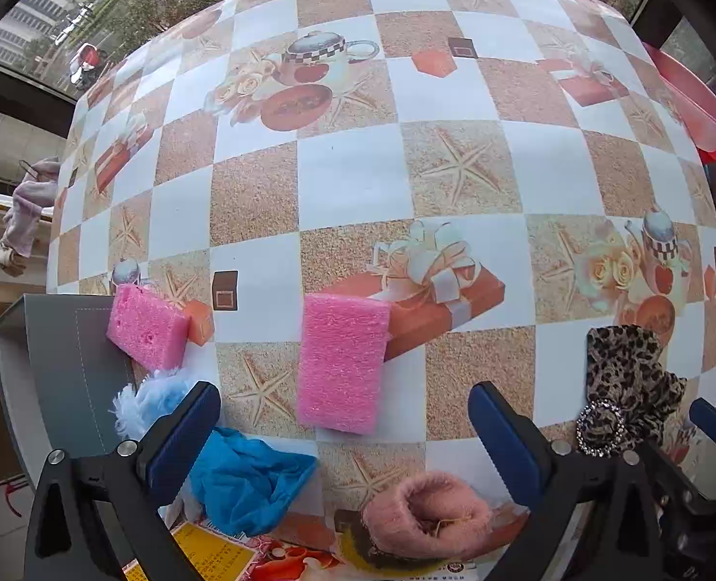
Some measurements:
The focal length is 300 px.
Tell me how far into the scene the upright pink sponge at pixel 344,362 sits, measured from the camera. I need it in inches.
Its depth is about 5.6 in.
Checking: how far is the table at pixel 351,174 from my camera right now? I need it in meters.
0.164 m or so.
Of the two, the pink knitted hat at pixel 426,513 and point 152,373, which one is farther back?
I think point 152,373.
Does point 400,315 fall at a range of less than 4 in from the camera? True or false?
false
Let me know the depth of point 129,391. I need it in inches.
Around 5.0 in.
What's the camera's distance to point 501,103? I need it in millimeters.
Close to 149 mm.
